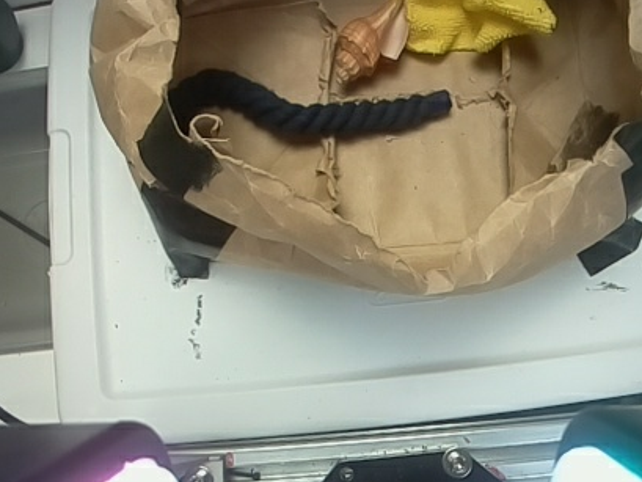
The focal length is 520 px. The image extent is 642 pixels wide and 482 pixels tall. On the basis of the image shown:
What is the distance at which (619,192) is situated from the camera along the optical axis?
17.9cm

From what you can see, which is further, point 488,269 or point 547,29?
point 547,29

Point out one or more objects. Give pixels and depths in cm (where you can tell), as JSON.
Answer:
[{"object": "blue rope", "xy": [316, 112]}, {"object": "white plastic board", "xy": [386, 338], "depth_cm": 28.4}]

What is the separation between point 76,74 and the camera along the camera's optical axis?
337mm

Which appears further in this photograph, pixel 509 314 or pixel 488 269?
pixel 509 314

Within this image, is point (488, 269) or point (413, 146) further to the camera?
point (413, 146)

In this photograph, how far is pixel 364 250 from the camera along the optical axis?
16.9cm

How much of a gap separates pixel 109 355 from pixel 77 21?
21.9cm

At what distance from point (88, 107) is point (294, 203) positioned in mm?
226

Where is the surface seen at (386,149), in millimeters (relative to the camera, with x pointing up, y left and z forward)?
(52, -37, 297)

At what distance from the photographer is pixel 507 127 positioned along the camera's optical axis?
292 millimetres

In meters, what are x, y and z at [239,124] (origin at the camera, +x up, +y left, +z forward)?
(0.067, 0.047, 0.305)

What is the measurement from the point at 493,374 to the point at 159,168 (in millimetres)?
200

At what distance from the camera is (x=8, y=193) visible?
1.284 feet

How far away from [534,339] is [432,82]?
0.516 ft

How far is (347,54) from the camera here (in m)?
0.288

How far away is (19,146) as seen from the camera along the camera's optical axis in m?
0.389

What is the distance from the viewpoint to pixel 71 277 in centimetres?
31.2
